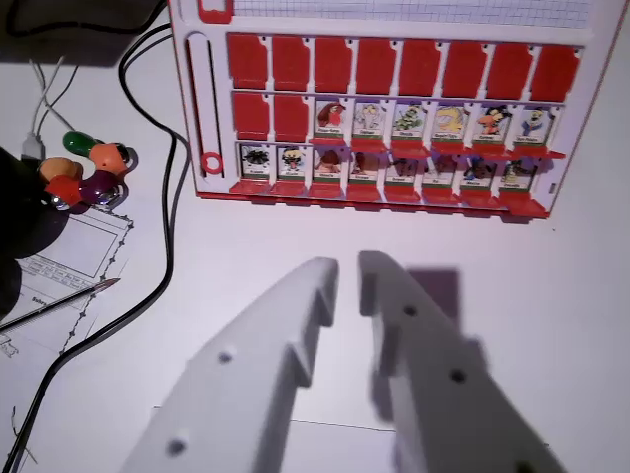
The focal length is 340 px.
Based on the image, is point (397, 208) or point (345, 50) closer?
point (345, 50)

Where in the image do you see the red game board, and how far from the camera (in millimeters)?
(187,96), 267 millimeters

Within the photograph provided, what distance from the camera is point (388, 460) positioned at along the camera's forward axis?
0.258 meters

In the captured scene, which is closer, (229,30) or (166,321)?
(229,30)

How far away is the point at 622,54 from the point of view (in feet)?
1.077

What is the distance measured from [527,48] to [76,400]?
42.5 cm

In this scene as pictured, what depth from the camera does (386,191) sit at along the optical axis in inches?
11.59

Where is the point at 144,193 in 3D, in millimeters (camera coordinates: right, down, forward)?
(-159, -40, 323)

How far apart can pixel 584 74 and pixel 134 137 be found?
15.00 inches

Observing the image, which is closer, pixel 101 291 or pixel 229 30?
pixel 229 30

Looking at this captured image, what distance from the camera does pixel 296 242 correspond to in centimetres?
30.5

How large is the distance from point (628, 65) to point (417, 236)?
0.908 feet

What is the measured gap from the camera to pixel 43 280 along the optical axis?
1.003 ft

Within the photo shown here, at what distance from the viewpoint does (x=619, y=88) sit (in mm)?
322

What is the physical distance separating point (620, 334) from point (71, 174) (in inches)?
19.10

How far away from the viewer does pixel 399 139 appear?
0.906 feet

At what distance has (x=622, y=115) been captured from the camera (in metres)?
0.316

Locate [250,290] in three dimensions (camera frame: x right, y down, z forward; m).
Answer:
(-0.055, 0.046, 0.296)
